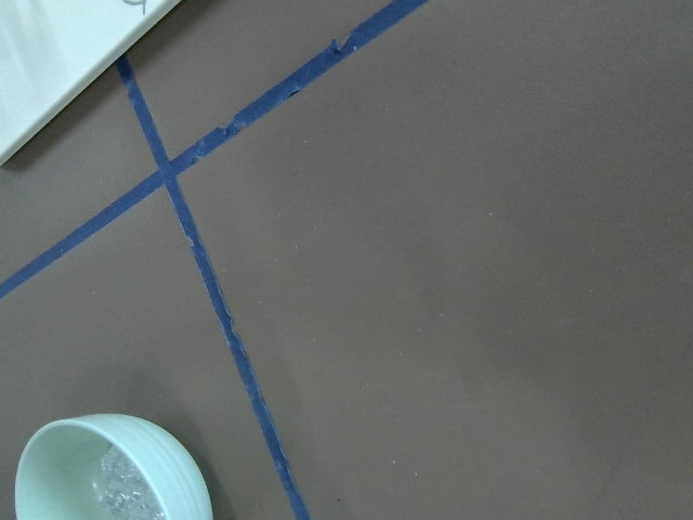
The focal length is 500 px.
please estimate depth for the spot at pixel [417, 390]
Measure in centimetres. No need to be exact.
25 centimetres
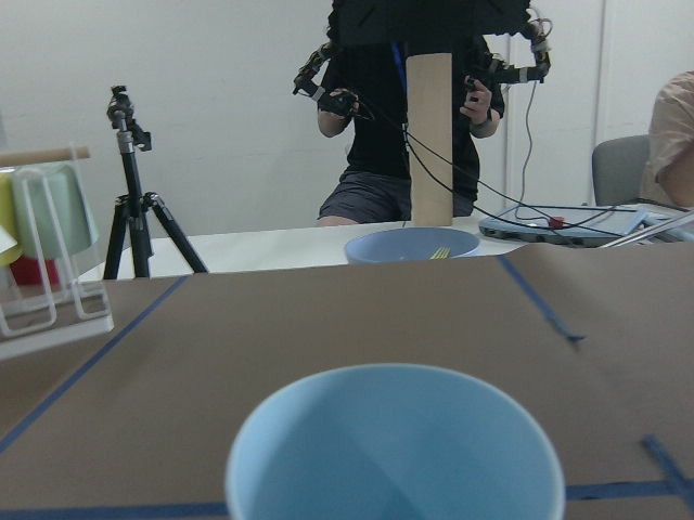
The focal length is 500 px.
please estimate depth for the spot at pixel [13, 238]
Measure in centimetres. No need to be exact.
49 centimetres
